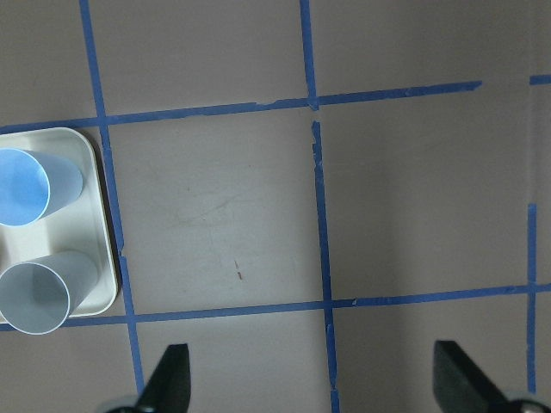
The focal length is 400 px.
- Estimate how far from the lens the spot at pixel column 362, row 383 is. Measure in mm. Return JSON.
- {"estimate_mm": 499}
- Would you say the spot at pixel column 366, row 361 lies more than 300 millimetres from where the camera is? Return JSON.
- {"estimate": true}
- How far away from the viewer does the spot at pixel column 35, row 70 sit, in mm? Return JSON.
- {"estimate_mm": 447}
- distance camera the spot at pixel column 188, row 262
Measure in mm. Return JSON.
- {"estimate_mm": 479}
- Estimate how far from the lens the spot at pixel column 103, row 86 is. Measure in mm. Return JSON.
- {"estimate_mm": 449}
- Is the spot at pixel column 110, row 53 less than 1000 millimetres away from where the picture was taken? Return JSON.
- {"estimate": true}
- How far is it from the spot at pixel column 188, row 262 over to the spot at pixel column 366, row 361, in mm? Return JSON.
- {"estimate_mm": 251}
